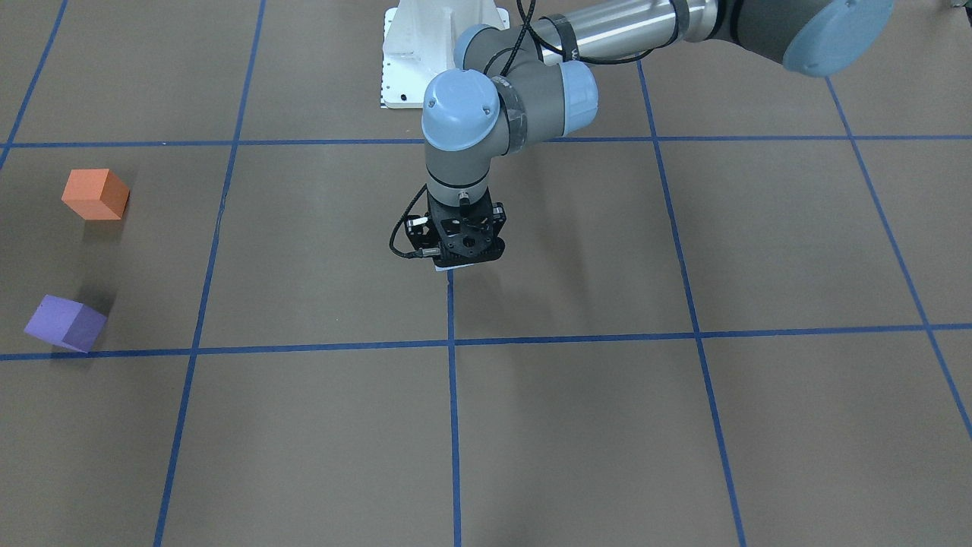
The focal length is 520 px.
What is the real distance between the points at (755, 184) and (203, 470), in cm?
104.2
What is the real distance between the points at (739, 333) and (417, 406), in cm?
53.7
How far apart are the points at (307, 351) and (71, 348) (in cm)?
33.9
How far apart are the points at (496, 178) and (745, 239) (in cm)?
46.1
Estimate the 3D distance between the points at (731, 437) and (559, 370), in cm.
27.5
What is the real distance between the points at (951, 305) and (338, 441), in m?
1.048
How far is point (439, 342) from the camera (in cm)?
83.5
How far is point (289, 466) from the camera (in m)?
0.749
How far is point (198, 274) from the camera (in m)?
0.862
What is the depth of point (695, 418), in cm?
80.7
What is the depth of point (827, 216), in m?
0.969
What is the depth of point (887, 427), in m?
0.811
